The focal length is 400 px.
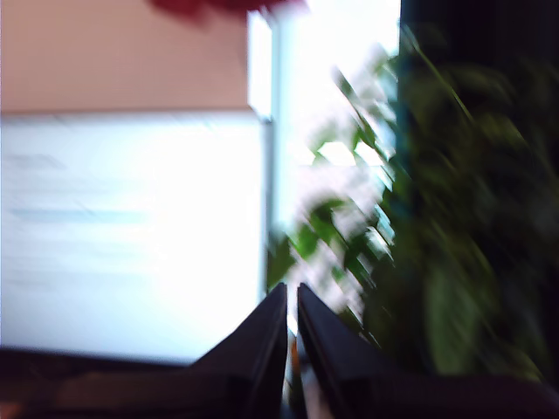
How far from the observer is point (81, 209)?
50.0 centimetres

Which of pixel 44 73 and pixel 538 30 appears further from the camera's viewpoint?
pixel 44 73

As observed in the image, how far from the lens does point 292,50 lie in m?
0.511

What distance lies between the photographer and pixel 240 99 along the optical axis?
464mm

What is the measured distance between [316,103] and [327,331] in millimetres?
455

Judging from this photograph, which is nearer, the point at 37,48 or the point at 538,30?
the point at 538,30

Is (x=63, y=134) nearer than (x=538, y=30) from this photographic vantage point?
No

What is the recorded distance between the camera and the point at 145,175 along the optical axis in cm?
48.4

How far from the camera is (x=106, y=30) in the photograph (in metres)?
0.485

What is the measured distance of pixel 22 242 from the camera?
51.8 centimetres

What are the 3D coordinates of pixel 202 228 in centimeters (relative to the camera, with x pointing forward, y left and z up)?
(47.6, 9.9, -2.3)

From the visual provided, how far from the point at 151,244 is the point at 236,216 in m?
0.113

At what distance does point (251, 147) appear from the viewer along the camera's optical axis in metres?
0.462

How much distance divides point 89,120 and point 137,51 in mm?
103

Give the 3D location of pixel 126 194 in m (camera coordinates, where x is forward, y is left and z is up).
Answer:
(0.489, 0.194, 0.019)

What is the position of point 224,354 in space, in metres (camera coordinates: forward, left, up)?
(0.085, 0.013, -0.031)

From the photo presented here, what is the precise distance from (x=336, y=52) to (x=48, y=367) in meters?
0.555

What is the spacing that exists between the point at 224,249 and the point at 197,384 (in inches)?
16.63

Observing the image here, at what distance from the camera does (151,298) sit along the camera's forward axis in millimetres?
494

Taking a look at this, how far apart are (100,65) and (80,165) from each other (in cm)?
12.5

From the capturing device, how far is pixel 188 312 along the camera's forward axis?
48.7cm
